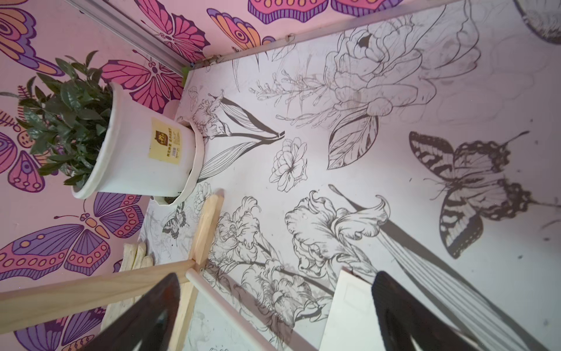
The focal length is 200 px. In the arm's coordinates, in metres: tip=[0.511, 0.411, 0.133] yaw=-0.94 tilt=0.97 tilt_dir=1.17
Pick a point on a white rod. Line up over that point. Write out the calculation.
White rod: pixel (256, 339)
Spot straight below the gripper: (351, 264)
Gap right in the image ≈ -0.097 m
Gap up in the image ≈ -0.069 m
Image right, in the arm's axes = (cos(yaw), sin(yaw)) = (cos(-0.94), sin(-0.94)) = (0.590, -0.808)
Image up, in the arm's axes = (-sin(yaw), cos(yaw)) = (0.808, 0.590)
Move = gap right × image right + gap up × image up = -0.097 × (0.590, -0.808) + (-0.069) × (0.808, 0.590) = (-0.113, 0.038) m
New position = tip + move = (0.511, 0.411) + (-0.113, 0.038) = (0.398, 0.449) m
Length of the move = √((-0.113)² + 0.038²) = 0.119 m
Already lined up (within 0.02 m)? 0.119 ≥ 0.02, so no
